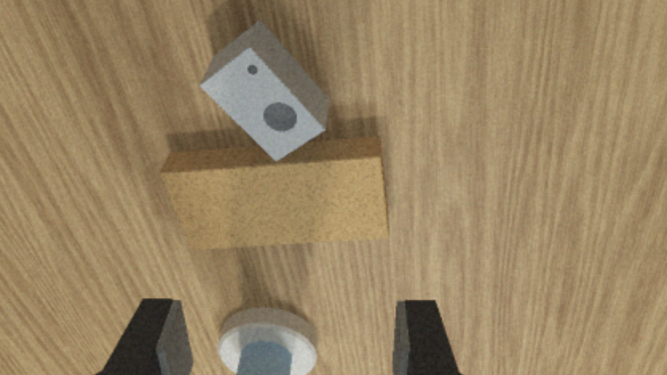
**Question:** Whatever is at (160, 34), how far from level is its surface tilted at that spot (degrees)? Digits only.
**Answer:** 0

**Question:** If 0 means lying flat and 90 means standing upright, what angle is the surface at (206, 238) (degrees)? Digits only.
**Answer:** 0

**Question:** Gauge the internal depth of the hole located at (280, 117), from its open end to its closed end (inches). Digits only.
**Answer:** 0.5

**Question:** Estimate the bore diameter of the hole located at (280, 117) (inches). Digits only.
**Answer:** 0.8

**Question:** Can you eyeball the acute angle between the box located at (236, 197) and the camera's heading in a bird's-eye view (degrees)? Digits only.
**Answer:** 78

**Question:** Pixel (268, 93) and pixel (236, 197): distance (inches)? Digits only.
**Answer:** 3.7

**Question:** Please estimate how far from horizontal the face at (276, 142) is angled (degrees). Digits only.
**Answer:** 0

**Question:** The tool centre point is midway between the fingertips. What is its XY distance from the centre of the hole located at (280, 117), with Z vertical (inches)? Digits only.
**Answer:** 3.0

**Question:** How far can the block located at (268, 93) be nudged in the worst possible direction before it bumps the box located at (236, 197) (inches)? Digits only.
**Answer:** 0.4

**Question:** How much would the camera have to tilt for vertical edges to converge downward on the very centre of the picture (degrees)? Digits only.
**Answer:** 39

